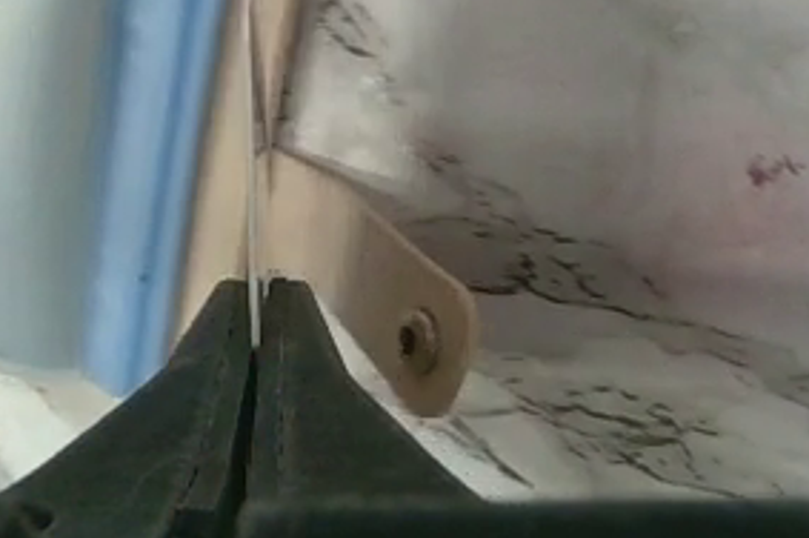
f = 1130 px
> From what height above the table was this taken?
15.8 cm.
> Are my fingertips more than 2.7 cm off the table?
Yes.
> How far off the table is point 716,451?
0.0 cm.
